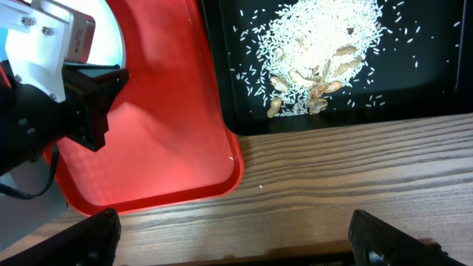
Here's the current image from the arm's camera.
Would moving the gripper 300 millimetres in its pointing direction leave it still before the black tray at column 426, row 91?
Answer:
no
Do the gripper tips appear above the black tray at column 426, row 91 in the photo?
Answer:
no
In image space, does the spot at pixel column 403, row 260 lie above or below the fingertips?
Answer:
below
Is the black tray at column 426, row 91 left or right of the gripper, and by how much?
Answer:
212 millimetres to the right
